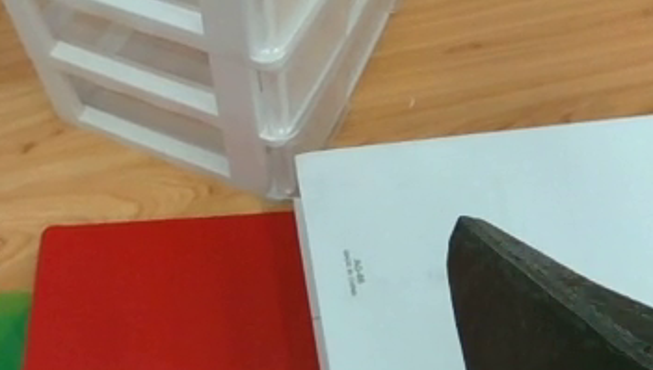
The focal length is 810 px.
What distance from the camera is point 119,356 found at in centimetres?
41.4

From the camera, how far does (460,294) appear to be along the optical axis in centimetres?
14.7

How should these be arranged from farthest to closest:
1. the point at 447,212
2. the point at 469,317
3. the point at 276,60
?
the point at 447,212 → the point at 276,60 → the point at 469,317

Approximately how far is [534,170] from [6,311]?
30.0 cm

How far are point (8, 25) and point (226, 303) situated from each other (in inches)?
10.80

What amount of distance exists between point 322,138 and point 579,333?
0.393 meters

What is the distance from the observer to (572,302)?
0.355 feet

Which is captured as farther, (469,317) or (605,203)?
(605,203)

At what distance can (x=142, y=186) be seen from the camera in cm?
48.6

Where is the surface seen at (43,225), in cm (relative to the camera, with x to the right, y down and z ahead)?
(-17.1, 2.5, 47.1)

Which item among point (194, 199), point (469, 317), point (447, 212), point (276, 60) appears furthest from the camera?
point (194, 199)

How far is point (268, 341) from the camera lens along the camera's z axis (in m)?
0.423

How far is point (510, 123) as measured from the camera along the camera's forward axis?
51.2 cm

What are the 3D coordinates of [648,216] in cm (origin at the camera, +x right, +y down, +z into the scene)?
(15.8, 1.5, 42.5)

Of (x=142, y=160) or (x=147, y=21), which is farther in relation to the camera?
(x=142, y=160)

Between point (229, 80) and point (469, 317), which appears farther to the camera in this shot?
point (229, 80)

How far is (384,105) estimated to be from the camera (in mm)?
518

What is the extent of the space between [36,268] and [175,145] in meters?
0.110

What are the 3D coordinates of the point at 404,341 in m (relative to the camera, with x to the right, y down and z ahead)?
(0.034, 0.071, 0.382)

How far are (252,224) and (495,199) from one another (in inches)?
5.33

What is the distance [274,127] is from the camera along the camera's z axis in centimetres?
41.8

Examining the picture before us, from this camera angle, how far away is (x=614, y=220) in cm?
42.3

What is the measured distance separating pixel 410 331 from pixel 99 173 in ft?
0.724
